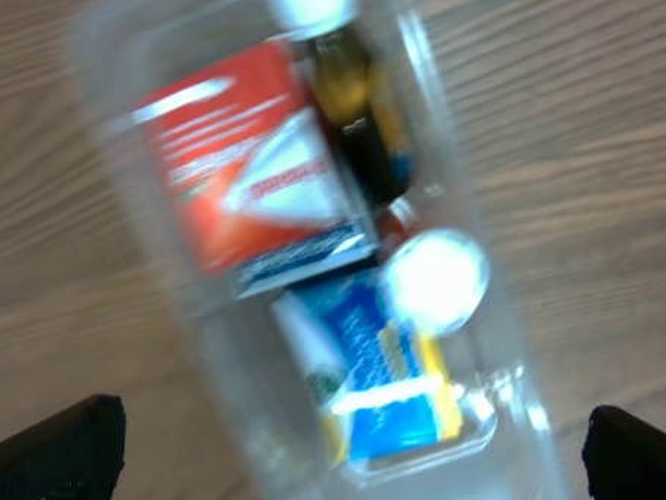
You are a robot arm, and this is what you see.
the spot at column 86, row 416 distance from viewpoint	3.3in
farthest of the spot at column 620, row 448 and the spot at column 107, row 312	the spot at column 107, row 312
lens-to-spot at column 641, row 9 distance	10.5in
the spot at column 338, row 77 vs the spot at column 371, row 260 farther	the spot at column 371, row 260
lens-to-spot at column 165, row 160 distance	8.9in
the spot at column 641, row 9 to the spot at column 107, row 312 straight line	14.8in
distance between the spot at column 371, row 260 and the spot at column 338, row 77	4.0in
distance between the spot at column 86, row 416 and the spot at column 620, row 448	3.7in
